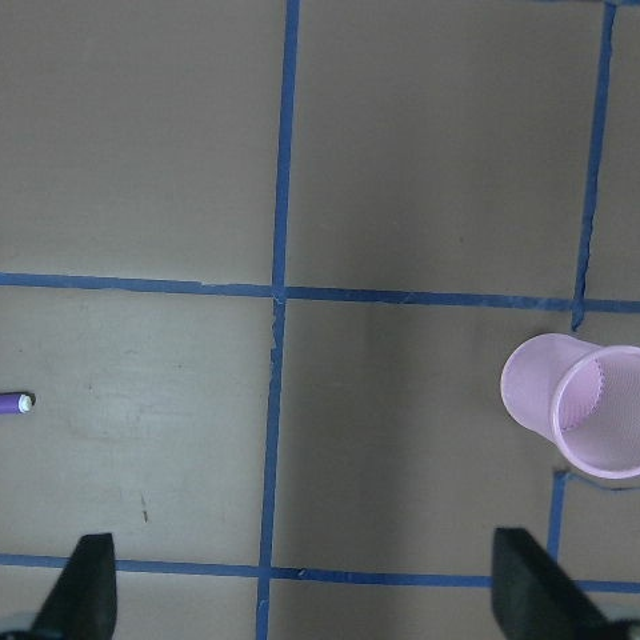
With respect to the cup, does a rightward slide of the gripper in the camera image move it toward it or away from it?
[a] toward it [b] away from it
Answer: a
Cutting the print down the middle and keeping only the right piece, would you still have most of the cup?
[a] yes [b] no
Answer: a
